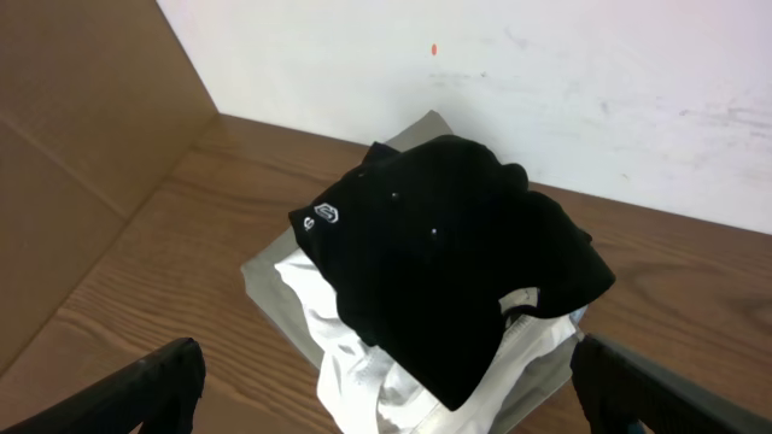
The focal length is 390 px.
gripper translation to the white garment at (379, 403) - Left 0.6 cm; down 17.7 cm; forward 12.7 cm.
fingertip plane to the small white logo at (326, 210) - 24.1 cm.
TCP lateral offset to the black garment at (427, 235) - Right 3.1 cm.
the small white logo at (326, 210) L/R of the gripper - Left.
the black garment at (427, 235) forward offset from the fingertips along the approach axis - 20.5 cm.
